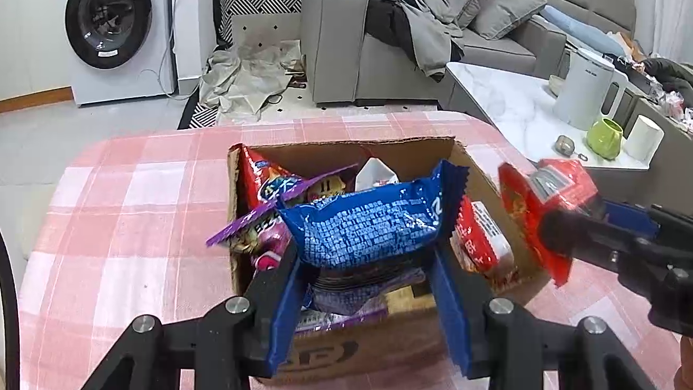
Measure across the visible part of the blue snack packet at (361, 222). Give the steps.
Real span ≈ 6.0 cm
Edges: (294, 239), (461, 198)
Span in pixels = √((461 − 294)² + (239 − 198)²) = 172 px
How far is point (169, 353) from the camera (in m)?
0.06
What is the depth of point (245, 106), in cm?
179.8
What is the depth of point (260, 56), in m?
2.42
